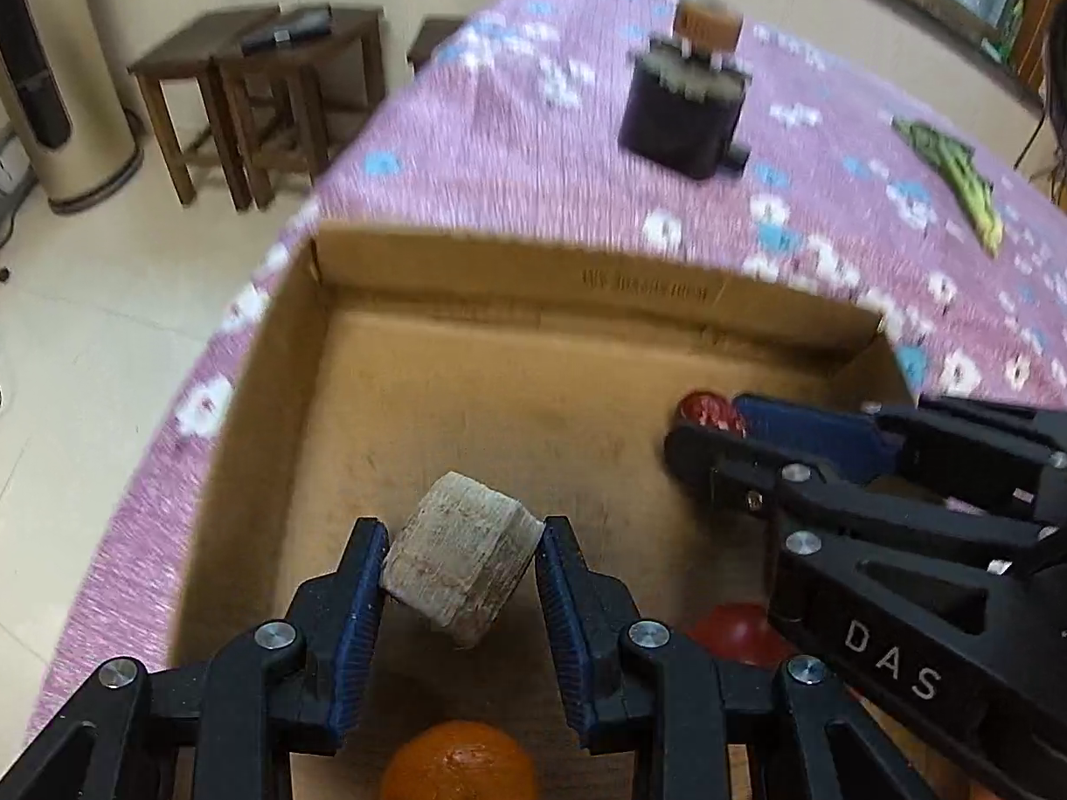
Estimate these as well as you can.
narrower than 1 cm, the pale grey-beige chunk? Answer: No
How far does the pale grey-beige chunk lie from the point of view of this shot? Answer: Approximately 9.9 cm
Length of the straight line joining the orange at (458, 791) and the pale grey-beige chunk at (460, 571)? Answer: Approximately 4.5 cm
